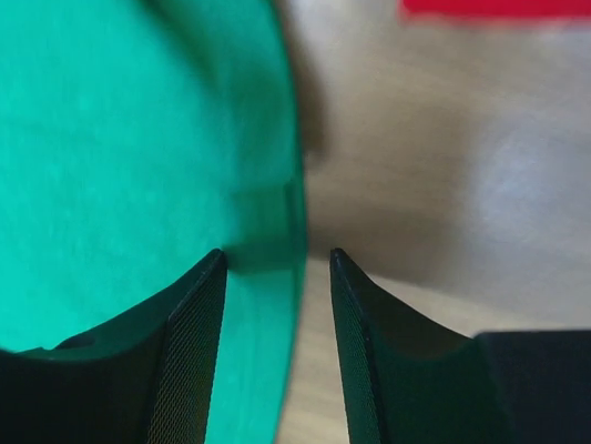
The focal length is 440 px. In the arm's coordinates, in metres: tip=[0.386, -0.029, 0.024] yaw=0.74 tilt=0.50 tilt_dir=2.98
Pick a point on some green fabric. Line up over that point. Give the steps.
Green fabric: pixel (116, 129)
Where the gripper would land: (283, 246)
Gap right in the picture ≈ -0.063 m
Gap up in the picture ≈ 0.038 m
Picture right, in the arm's axes = (cos(yaw), sin(yaw)) = (cos(0.74), sin(0.74)) = (0.738, 0.674)
Picture up, in the arm's axes = (-sin(yaw), cos(yaw)) = (-0.674, 0.738)
Move = gap right × picture right + gap up × picture up = -0.063 × (0.738, 0.674) + 0.038 × (-0.674, 0.738) = (-0.072, -0.014) m
Goal = tip + move = (0.386, -0.029) + (-0.072, -0.014) = (0.314, -0.043) m
Length of the move = √((-0.072)² + (-0.014)²) = 0.073 m
Lined up before the move (within 0.02 m)? 0.073 ≥ 0.02, so no
